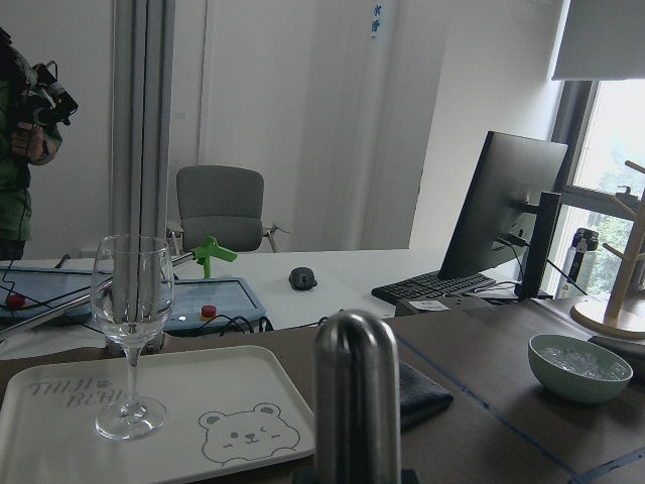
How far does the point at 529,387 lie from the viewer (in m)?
0.67

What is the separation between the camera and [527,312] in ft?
3.17

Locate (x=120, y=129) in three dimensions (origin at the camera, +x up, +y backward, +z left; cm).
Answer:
(13.3, -54.2, 23.4)

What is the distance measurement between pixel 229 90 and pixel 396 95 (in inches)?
35.14

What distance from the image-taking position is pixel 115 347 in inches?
24.04

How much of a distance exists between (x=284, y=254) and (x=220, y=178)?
100.5 cm

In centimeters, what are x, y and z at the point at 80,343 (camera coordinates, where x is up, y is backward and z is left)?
(-17.4, -82.9, 43.0)

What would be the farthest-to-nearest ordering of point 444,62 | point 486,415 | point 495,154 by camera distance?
point 444,62, point 495,154, point 486,415

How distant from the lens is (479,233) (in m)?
1.01

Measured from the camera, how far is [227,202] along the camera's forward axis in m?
2.38

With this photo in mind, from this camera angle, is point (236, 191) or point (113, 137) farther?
point (236, 191)

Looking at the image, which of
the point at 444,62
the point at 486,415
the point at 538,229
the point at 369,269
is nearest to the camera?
the point at 486,415

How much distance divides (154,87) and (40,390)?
368mm

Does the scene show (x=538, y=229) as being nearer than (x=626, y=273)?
No

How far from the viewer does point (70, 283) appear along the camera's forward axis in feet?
3.29

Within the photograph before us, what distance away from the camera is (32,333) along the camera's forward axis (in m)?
0.84

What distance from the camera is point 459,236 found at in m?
0.94

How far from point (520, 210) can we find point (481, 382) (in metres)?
0.62

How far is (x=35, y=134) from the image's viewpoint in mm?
1121

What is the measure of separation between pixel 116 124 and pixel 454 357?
22.70 inches

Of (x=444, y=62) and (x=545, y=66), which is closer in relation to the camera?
(x=444, y=62)

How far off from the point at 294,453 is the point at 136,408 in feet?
0.58

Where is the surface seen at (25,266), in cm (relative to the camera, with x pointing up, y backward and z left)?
(-5.2, -110.0, 69.9)
